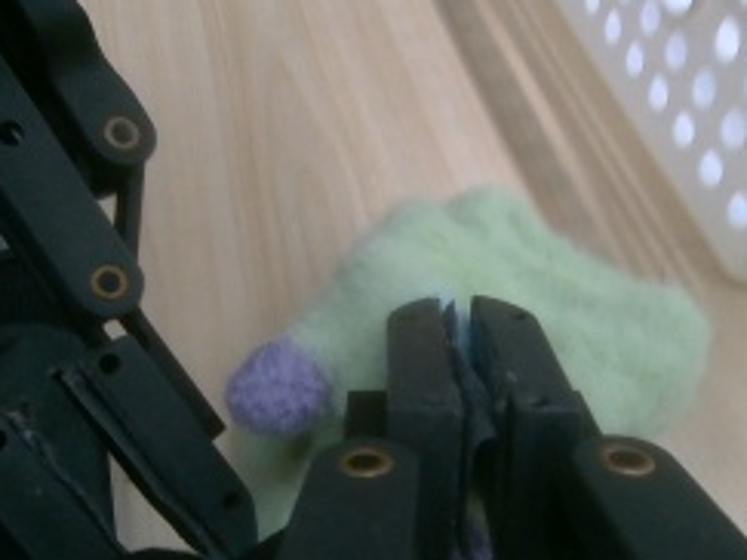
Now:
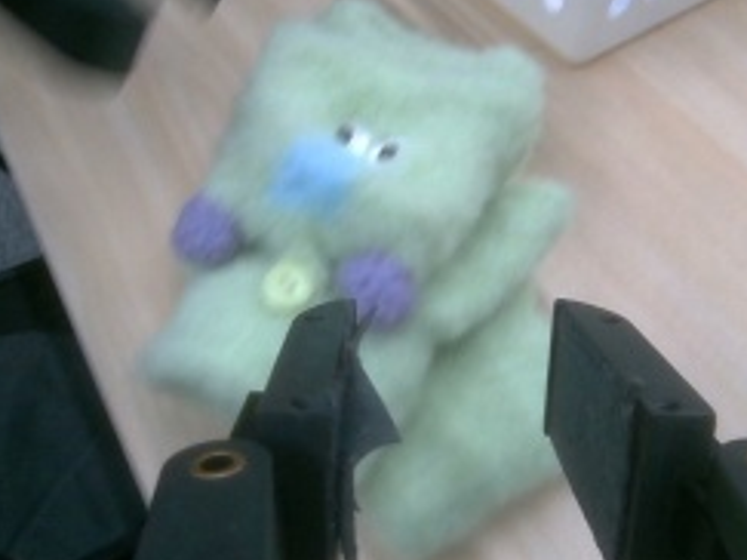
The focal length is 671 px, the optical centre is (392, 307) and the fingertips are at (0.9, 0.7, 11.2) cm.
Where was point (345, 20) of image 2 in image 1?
[480, 216]
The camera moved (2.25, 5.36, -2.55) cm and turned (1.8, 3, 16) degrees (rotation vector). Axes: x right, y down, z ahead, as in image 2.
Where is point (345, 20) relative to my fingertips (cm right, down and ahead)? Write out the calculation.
Same point in image 1: (480, 216)
Lens distortion: small
With the camera's turn undone = (480, 216) rotated by (-1.8, -3, -16) degrees = (419, 222)
Shift in y = 222 - 20 = 202 px
Pixels from centre = 222 - 307 = -85 px
Depth = (focal length × move down - pixels from centre × move ahead) / shift = (671 × 5.36 - (-85) × (-2.55)) / 202 = (3596.56 - 216.75) / 202 = 3379.81 / 202 = 16.7 cm
Right of the camera = (x - centre x) × depth / focal length = (345 - 392) × 16.7 / 671 = -1.2 cm
Down from the camera = (y - centre y) × depth / focal length = (20 - 307) × 16.7 / 671 = -7.1 cm
From the fingertips = (right, down, depth) - fingertips = (-1.2, -7.1, 16.7) - (0.9, 0.7, 11.2) = (-2.1, -7.8, 5.5) cm
Would closing now pinch that exact spot? no
